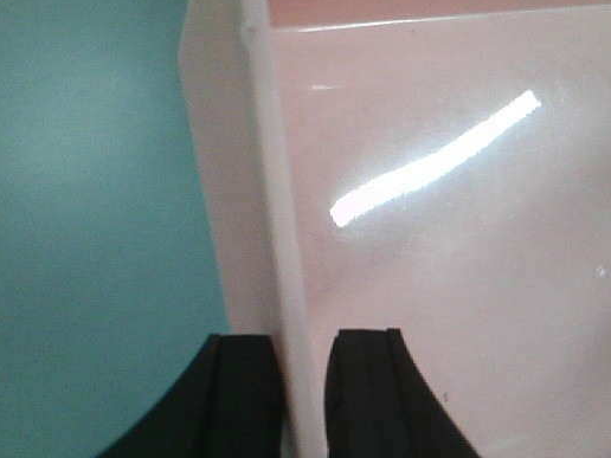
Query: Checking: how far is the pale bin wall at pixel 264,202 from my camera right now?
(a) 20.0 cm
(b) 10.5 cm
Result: (b)
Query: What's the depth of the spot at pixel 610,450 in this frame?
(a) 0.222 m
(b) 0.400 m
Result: (a)
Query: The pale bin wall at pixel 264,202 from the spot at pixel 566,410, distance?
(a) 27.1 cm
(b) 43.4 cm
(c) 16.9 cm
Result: (c)
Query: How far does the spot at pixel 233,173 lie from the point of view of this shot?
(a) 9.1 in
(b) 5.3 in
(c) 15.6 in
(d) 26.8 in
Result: (b)
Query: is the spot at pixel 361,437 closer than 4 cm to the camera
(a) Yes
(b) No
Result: (b)
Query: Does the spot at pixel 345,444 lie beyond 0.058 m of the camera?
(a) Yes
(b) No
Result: (a)
